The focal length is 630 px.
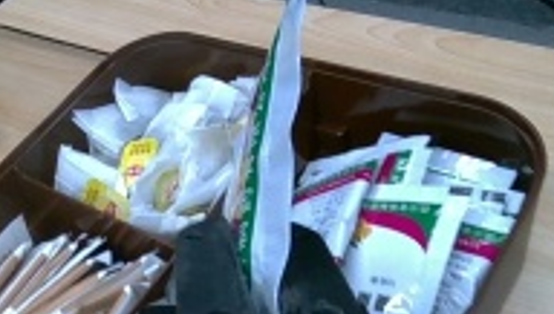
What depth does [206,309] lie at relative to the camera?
0.077 metres

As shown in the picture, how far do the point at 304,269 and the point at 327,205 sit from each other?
204 mm

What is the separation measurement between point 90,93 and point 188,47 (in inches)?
2.60

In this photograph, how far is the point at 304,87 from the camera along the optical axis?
0.347m

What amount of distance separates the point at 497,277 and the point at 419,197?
0.050 metres

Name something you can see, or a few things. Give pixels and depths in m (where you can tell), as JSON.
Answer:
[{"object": "brown four-part tray", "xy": [506, 139], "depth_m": 0.303}, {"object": "white sachet", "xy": [275, 108]}]

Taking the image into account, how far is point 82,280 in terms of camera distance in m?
0.299

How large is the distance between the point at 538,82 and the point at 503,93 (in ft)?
0.067

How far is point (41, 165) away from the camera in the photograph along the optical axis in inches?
13.82

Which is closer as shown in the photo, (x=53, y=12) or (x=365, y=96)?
(x=365, y=96)

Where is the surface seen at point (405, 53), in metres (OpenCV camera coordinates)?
(0.081, -0.066, 0.432)

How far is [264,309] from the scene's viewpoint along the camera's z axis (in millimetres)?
87

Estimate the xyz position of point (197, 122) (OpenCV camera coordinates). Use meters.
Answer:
(-0.044, -0.019, 0.344)

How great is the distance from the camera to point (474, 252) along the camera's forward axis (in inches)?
10.59

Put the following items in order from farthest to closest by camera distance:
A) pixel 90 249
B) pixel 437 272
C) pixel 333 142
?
1. pixel 333 142
2. pixel 90 249
3. pixel 437 272

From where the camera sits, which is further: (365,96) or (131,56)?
(131,56)

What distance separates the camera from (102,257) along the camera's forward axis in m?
0.305

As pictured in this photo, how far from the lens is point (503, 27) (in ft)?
4.759
